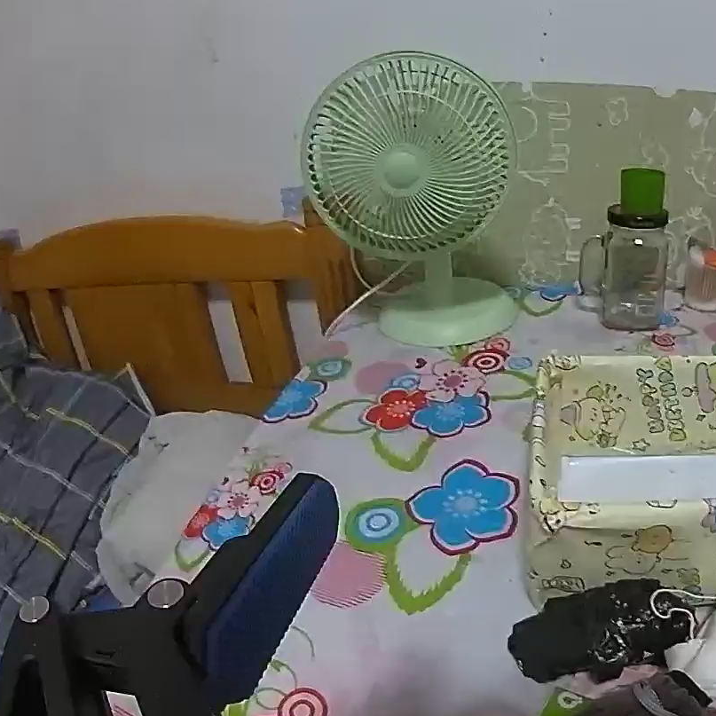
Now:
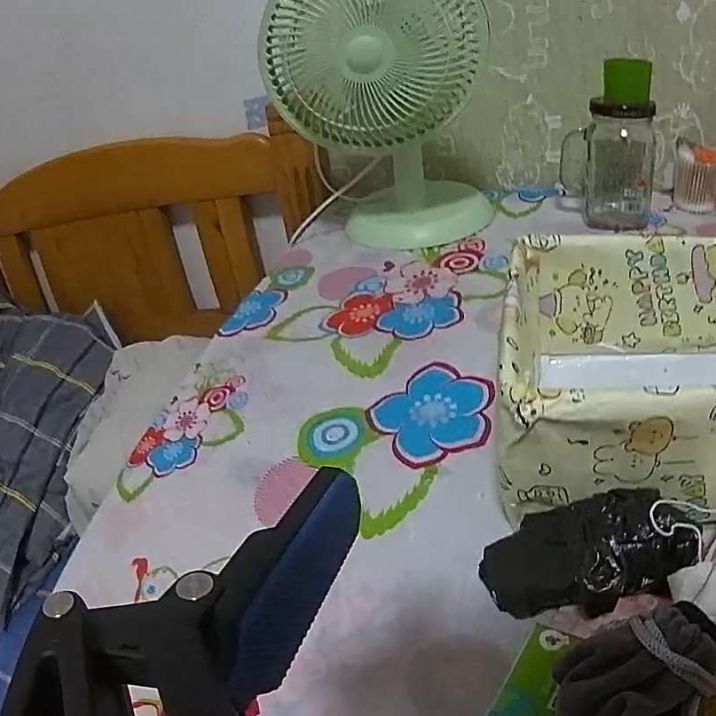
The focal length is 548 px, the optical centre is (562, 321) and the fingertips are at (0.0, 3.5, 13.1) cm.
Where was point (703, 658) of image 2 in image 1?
out of view
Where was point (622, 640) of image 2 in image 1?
[626, 700]
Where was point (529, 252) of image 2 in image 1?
[553, 371]
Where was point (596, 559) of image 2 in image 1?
[606, 636]
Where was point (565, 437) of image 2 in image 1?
[583, 540]
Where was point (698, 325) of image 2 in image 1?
[701, 431]
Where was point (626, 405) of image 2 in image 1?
[633, 517]
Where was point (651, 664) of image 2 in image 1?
out of view
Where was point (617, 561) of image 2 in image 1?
[623, 638]
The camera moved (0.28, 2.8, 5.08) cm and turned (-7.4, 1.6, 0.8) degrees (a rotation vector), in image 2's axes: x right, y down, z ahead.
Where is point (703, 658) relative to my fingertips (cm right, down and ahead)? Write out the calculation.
Match in image 1: out of view, so can't triangulate
Estimated depth ~ 15.7 cm
Right of the camera ~ 4.8 cm
Down from the camera ~ 11.5 cm
From the fingertips = (right, down, depth) - fingertips = (4.8, 11.5, 15.7) - (0.0, 3.5, 13.1) = (4.8, 8.0, 2.6) cm
Would the fingertips close on that exact spot? no
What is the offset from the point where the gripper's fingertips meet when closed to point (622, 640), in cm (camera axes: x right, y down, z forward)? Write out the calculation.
Match in image 1: (626, 700)
Lens distortion: too large to triangulate
Estimated depth ~ 16.7 cm
Right of the camera ~ 2.1 cm
Down from the camera ~ 11.1 cm
From the fingertips = (right, down, depth) - fingertips = (2.1, 11.1, 16.7) - (0.0, 3.5, 13.1) = (2.1, 7.6, 3.6) cm
Would the fingertips close on that exact spot? no
